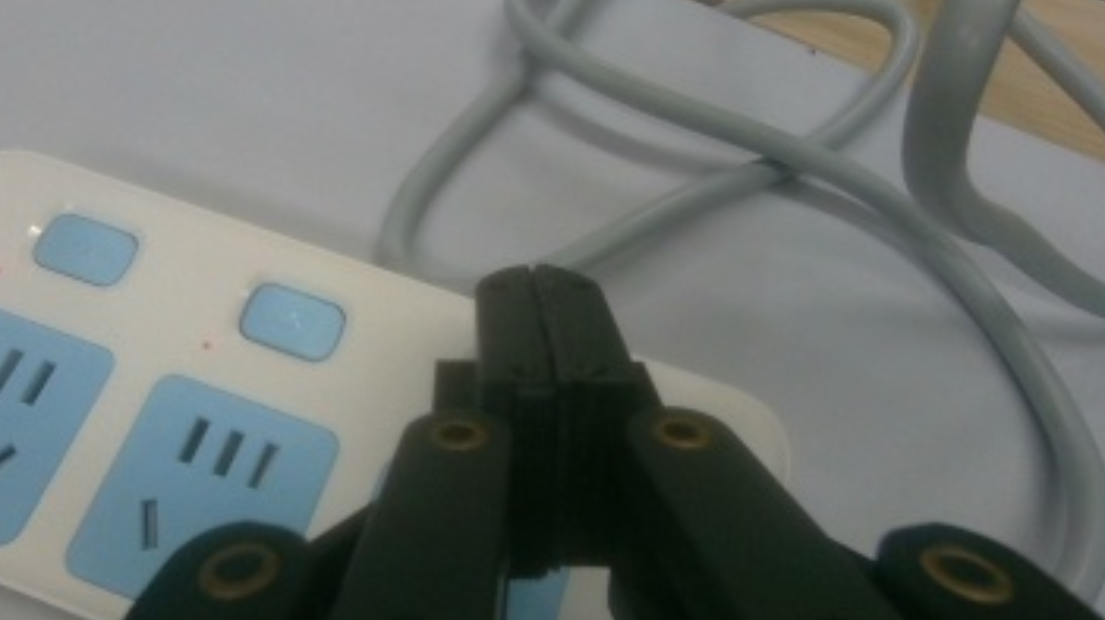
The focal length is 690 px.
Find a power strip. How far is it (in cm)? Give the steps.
Position in the image: (111, 376)
Opposite edges: (55, 604), (192, 208)
Apparent size = sqrt((192 - 55)^2 + (604 - 208)^2) = 419 px
Physical size ≈ 7.0 cm
Distance = focal length * physical size / apparent size = 690 * 7.0 / 419 = 11.5 cm
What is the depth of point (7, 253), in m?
0.126
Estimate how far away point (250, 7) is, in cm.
18.9
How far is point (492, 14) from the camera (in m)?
0.193
